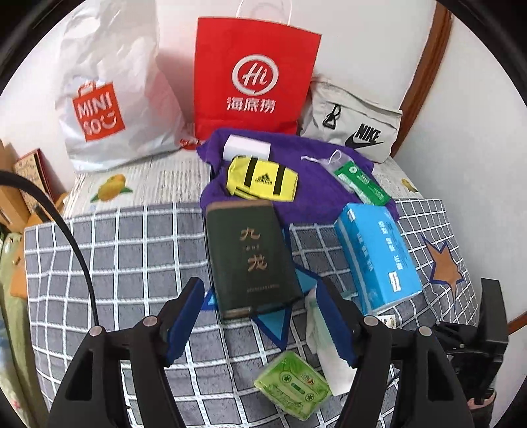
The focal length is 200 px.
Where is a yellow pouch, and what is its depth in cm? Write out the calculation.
Location: (251, 177)
Edges: (227, 175), (296, 183)
Span in the image = √((296 − 227)² + (183 − 175)²) = 69 px
Real span ≈ 10.6 cm
Distance from the camera = focal length × real span / span in the image = 200 × 10.6 / 69 = 30.7 cm
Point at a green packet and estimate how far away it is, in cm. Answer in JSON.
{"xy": [366, 189], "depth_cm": 36.1}
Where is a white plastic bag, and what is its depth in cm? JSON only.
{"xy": [118, 107], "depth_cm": 20.5}
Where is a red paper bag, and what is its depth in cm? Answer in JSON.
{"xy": [253, 68], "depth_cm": 28.5}
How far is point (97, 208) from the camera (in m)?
0.25
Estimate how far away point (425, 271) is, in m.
0.30
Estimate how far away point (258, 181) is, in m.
0.31
